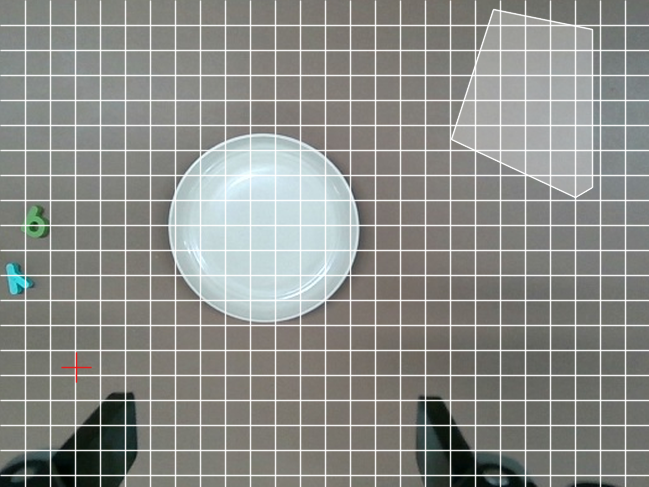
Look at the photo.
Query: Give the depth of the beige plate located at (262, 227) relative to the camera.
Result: About 51.8 cm from the camera.
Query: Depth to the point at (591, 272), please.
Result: It's roughly 53.4 cm from the lens.
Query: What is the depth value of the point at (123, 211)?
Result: About 51.8 cm.
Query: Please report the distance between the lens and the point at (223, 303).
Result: I'd say 51.7 cm.
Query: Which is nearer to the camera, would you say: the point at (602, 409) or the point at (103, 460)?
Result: The point at (103, 460) is in front.
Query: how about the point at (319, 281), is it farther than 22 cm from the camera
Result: Yes
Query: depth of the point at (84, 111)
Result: Around 50.1 cm.
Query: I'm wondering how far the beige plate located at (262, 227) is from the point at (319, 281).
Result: Somewhere around 8.4 cm.
